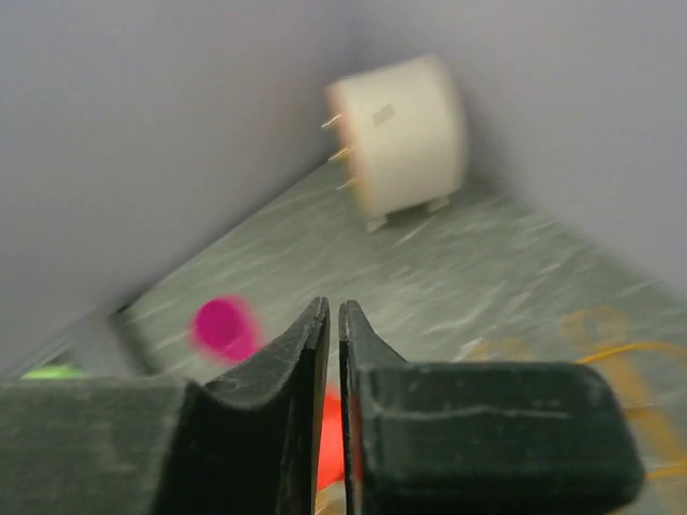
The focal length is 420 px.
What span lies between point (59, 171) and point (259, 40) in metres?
0.382

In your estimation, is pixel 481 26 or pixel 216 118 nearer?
pixel 481 26

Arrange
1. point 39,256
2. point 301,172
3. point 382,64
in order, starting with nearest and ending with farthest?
point 39,256 < point 382,64 < point 301,172

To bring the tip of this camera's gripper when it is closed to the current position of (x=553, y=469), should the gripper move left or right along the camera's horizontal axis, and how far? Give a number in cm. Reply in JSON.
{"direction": "right", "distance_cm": 1.7}

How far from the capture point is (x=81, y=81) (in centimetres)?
58.7

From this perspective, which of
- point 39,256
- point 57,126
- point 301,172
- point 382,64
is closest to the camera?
point 57,126

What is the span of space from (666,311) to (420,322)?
376 mm

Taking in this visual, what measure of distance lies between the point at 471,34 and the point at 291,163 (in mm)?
445

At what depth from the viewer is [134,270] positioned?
2.733 ft

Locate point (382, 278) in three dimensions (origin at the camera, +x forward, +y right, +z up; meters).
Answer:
(0.762, 0.056, -0.043)

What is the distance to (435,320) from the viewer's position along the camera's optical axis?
70.0 centimetres

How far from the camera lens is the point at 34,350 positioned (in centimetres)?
79.5

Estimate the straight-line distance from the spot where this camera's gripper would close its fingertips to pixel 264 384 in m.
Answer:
0.076

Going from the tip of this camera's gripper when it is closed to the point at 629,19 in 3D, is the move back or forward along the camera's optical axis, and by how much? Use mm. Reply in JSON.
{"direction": "forward", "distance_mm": 314}

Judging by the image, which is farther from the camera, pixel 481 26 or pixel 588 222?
pixel 588 222

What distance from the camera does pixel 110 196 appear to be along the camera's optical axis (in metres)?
0.713

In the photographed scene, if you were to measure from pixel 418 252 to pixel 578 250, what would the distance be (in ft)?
0.902

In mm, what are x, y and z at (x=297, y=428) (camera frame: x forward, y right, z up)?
(75, -10, -31)

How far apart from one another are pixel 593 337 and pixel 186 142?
0.744m

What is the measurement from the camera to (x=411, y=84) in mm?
657

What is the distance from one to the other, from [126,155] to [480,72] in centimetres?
59.7

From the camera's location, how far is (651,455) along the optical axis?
1.784 feet

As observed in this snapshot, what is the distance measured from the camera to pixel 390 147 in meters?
0.640

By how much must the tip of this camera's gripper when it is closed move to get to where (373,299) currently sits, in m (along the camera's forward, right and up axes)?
(0.592, 0.041, -0.063)

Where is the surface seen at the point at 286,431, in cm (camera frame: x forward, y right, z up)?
(6.2, -1.0, -2.6)

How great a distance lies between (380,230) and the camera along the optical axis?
824 mm
